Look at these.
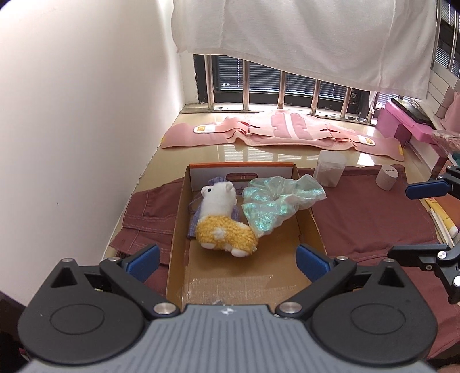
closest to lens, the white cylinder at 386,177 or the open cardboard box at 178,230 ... The open cardboard box.
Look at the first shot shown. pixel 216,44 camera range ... 51.5 centimeters.
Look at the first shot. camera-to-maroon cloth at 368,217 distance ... 40.8 centimeters.
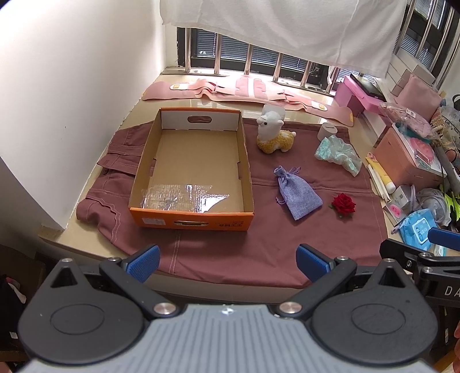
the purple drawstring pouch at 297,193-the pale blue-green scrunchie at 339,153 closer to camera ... The purple drawstring pouch.
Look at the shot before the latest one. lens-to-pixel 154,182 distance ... 52.3 centimeters.
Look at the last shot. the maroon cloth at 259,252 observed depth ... 40.4 centimeters.
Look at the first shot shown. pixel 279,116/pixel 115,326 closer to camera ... Pixel 115,326.
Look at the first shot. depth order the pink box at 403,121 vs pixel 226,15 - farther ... The pink box at 403,121.
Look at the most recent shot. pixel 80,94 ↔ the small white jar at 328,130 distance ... 69.2 centimeters.
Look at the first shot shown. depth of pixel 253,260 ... 35.9 centimeters.
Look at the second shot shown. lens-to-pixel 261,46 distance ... 68.3 centimeters.
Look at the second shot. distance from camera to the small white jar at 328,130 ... 60.0 centimeters.
